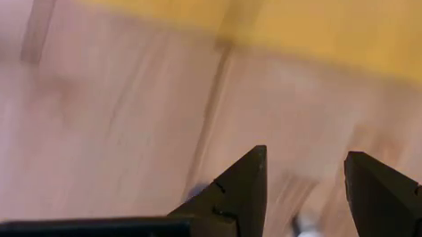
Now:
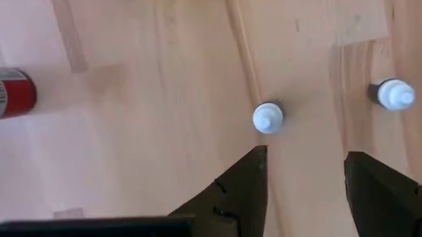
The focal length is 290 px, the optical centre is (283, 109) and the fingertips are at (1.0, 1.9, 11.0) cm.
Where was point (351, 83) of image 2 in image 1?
[282, 209]
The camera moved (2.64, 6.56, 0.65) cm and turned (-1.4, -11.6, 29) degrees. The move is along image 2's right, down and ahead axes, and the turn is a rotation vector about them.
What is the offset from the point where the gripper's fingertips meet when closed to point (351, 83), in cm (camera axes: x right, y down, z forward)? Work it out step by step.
In image 1: (282, 209)
Lens distortion: small
Without the rotation = (282, 209) rotated by (1.4, 11.6, -29) degrees = (388, 178)
Parallax in y = 178 − 83 = 95 px
Pixels from centre = 178 − 109 = 69 px
Depth = (focal length × move down − pixels from centre × move ahead) ÷ parallax = (290 × 6.56 − 69 × 0.65) ÷ 95 = (1902.4 − 44.85) ÷ 95 = 1857.55 ÷ 95 = 19.6 cm
Right of the camera = (x − centre x) × depth ÷ focal length = (351 − 283) × 19.6 ÷ 290 = 4.6 cm
Down from the camera = (y − centre y) × depth ÷ focal length = (83 − 109) × 19.6 ÷ 290 = -1.8 cm
From the fingertips = (right, down, depth) − fingertips = (4.6, -1.8, 19.6) − (1.0, 1.9, 11.0) = (3.6, -3.7, 8.6) cm
Between the fingers? no
